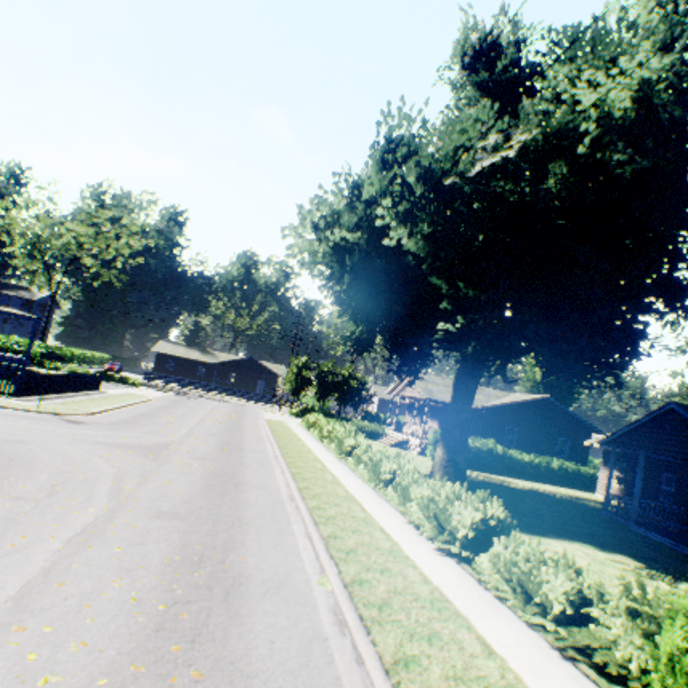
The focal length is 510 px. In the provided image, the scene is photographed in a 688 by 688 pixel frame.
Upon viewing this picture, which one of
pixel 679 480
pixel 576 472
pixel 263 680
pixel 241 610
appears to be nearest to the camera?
pixel 263 680

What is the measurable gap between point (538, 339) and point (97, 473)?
15.6 meters

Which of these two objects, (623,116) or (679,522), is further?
(679,522)

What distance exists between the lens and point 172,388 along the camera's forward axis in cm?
6545

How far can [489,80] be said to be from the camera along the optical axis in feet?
69.2

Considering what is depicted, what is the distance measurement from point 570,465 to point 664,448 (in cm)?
1714

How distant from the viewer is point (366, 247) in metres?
23.8

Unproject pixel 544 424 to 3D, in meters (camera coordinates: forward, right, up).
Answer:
(41.63, 16.91, -6.74)

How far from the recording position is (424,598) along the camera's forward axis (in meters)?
8.78

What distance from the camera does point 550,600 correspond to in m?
8.30

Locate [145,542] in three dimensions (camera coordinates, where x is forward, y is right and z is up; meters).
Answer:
(9.41, -3.51, -3.57)

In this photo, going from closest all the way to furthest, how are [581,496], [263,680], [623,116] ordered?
1. [263,680]
2. [623,116]
3. [581,496]

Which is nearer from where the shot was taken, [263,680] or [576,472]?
[263,680]

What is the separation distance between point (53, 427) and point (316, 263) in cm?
1234

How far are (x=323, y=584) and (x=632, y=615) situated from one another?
196 inches

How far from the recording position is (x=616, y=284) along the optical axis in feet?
66.0

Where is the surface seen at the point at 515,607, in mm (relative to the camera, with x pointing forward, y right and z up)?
(8768, 3058, -4652)

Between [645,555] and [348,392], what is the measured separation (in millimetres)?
43608

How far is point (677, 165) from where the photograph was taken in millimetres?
16583

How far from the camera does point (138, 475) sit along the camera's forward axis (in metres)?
14.6

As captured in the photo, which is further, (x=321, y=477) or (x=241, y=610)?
(x=321, y=477)

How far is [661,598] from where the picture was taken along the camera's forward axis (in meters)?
7.09

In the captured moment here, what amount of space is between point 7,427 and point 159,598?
13787 mm
